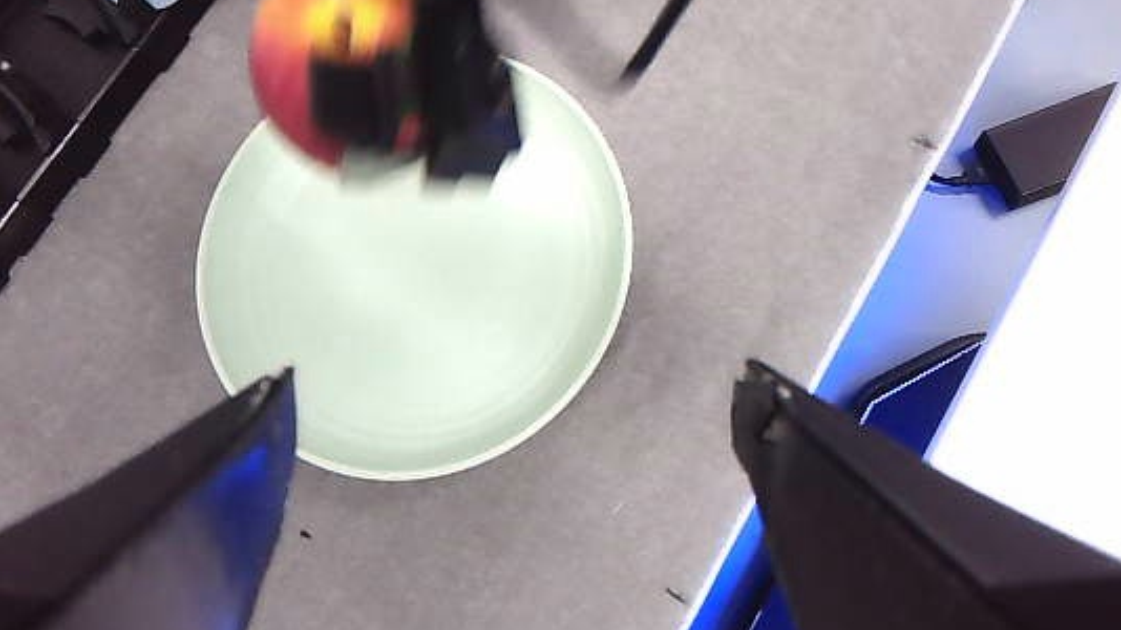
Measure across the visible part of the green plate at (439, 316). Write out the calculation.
Real span ≈ 19.5 cm
Opposite edges: (205, 332), (631, 235)
Span in the image = √((631 - 205)² + (332 - 235)²) = 437 px
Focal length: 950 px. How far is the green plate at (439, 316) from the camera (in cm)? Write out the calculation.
Depth = focal length × real span / span in the image = 950 × 19.5 / 437 = 42.4 cm
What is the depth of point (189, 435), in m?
0.107
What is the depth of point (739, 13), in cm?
45.1
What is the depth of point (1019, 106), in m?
1.157
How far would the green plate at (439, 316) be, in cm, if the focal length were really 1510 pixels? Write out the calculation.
Depth = focal length × real span / span in the image = 1510 × 19.5 / 437 = 67.4 cm
